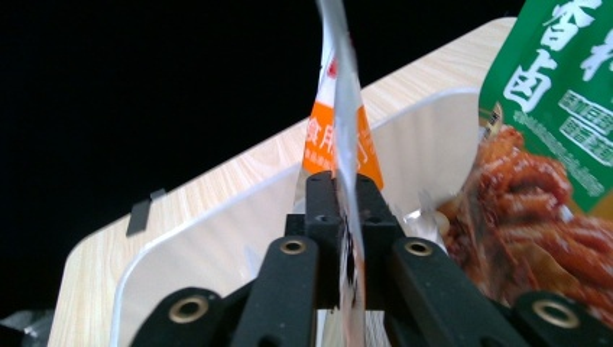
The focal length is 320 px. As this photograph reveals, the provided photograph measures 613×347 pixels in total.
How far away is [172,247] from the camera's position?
0.184 meters

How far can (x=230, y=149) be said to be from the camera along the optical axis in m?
0.761

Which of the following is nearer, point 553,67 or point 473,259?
point 553,67

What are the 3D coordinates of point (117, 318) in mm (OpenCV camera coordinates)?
(-92, 71, 153)

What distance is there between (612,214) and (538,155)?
0.040m

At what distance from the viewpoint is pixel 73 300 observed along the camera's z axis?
0.296 meters

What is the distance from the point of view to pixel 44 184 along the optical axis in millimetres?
695

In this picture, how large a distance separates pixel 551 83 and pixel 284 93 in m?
0.595

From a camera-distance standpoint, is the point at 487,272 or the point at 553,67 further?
the point at 487,272

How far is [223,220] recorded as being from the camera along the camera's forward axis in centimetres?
18.7

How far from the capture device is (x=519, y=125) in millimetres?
149

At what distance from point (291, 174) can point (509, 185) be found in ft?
0.371

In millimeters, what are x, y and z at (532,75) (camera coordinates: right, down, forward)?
(104, -45, 143)

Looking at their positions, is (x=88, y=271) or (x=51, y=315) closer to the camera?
(x=88, y=271)

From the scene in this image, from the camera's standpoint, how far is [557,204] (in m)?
0.121

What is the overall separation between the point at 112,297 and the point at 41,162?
0.554 m

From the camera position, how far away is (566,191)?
0.388 ft
